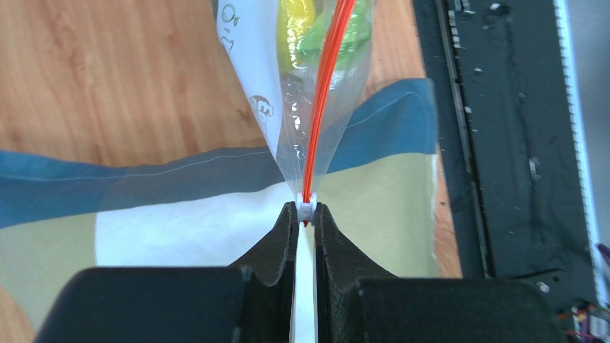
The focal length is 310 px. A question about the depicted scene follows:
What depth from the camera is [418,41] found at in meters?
0.340

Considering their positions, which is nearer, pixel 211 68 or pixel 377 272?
pixel 377 272

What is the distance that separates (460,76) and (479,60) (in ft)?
0.086

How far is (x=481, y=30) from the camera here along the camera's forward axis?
33.7cm

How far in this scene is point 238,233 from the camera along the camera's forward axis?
0.211 m

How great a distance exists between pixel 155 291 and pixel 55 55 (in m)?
0.403

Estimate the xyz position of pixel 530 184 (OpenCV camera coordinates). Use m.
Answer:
(0.255, 0.012, 0.354)

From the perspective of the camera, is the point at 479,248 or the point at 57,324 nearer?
the point at 57,324

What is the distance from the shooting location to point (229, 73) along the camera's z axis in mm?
329

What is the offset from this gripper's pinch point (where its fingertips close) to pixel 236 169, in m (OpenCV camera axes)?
(-0.058, -0.023, 0.100)

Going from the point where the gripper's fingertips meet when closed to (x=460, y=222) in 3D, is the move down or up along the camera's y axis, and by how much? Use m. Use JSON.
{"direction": "down", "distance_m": 0.038}

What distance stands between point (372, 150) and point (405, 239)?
0.250 feet

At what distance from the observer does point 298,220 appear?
0.122 m

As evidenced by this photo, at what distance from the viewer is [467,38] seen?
0.338m

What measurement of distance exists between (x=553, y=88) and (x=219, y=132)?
375 millimetres

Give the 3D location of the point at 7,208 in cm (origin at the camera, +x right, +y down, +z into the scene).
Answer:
(-21.7, 2.5, 22.1)

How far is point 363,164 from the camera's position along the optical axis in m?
0.248

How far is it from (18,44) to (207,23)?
0.635ft

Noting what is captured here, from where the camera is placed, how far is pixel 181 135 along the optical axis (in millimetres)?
332

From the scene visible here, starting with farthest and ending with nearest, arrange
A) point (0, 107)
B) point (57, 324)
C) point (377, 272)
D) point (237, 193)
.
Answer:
point (0, 107) → point (237, 193) → point (377, 272) → point (57, 324)

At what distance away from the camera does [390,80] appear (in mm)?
339

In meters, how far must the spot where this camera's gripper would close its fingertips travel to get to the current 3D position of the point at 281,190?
0.083

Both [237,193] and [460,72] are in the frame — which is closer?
[237,193]

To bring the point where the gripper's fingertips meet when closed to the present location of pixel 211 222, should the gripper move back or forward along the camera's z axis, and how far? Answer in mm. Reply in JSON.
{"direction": "forward", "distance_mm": 65}

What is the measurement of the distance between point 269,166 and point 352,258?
17.5 centimetres

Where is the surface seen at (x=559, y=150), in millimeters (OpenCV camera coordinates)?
(286, -28, 350)

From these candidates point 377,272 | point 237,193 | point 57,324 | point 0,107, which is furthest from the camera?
point 0,107
